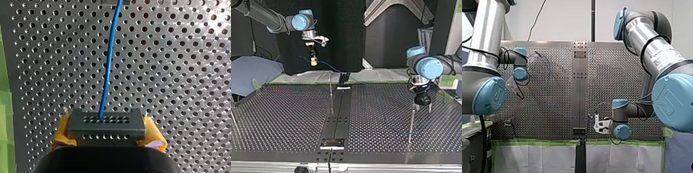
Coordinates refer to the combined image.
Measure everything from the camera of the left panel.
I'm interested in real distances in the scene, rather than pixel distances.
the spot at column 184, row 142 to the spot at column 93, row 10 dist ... 28.3 centimeters
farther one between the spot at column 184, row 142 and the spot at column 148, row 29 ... The spot at column 184, row 142
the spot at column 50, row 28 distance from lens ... 35.1 centimeters
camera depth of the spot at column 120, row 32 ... 34.8 centimeters
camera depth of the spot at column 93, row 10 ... 33.9 centimeters
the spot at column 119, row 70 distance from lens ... 36.9 centimeters
